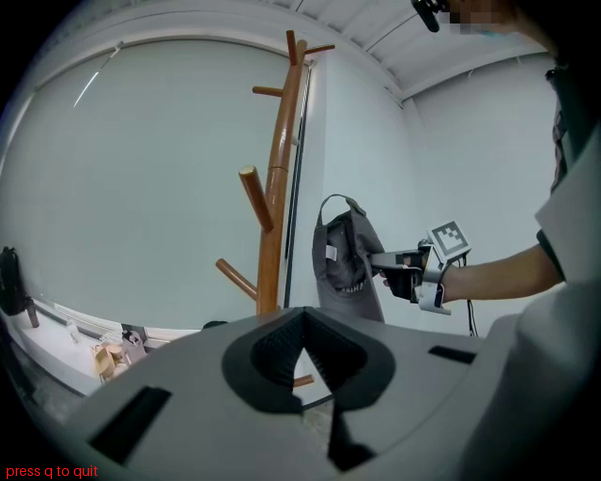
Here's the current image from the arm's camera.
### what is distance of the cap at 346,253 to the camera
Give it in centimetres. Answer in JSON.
{"answer_cm": 33}

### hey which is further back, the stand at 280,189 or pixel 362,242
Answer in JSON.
{"answer": "pixel 362,242"}

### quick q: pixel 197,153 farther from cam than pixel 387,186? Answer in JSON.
{"answer": false}

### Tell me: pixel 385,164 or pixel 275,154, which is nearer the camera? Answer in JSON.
{"answer": "pixel 275,154"}

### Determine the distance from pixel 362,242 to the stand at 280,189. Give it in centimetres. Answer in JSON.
{"answer_cm": 20}

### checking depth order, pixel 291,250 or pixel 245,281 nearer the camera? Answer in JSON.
{"answer": "pixel 245,281"}

